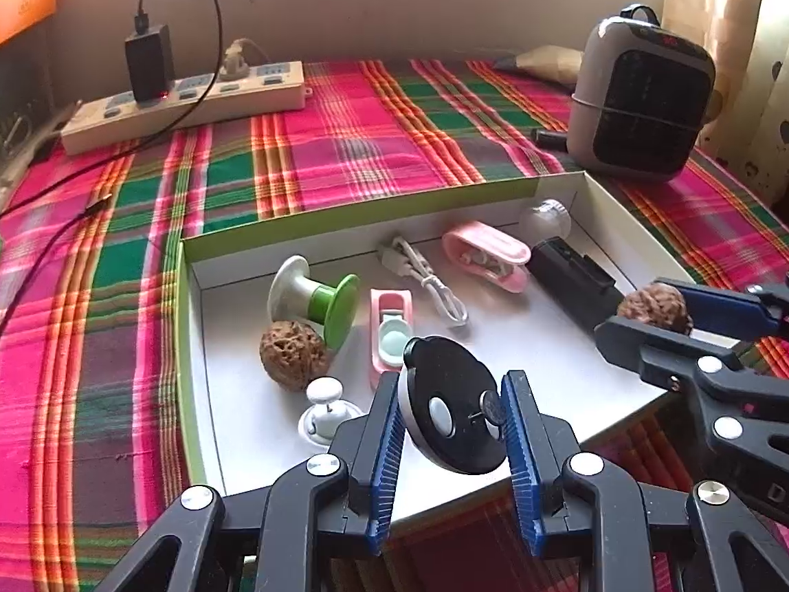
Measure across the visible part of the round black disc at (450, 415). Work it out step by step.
True size ≈ 3.7 cm
Edges: (439, 336), (458, 473)
Size in pixels = √((458 - 439)² + (473 - 336)²) = 138 px
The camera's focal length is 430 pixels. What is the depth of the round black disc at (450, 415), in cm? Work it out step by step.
Distance from the camera = focal length × true size / size in pixels = 430 × 3.7 / 138 = 11.5 cm
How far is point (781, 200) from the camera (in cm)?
79.4
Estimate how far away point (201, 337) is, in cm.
17.1
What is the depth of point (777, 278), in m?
0.285
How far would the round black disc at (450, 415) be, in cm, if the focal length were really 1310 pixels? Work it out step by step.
Distance from the camera = focal length × true size / size in pixels = 1310 × 3.7 / 138 = 35.1 cm
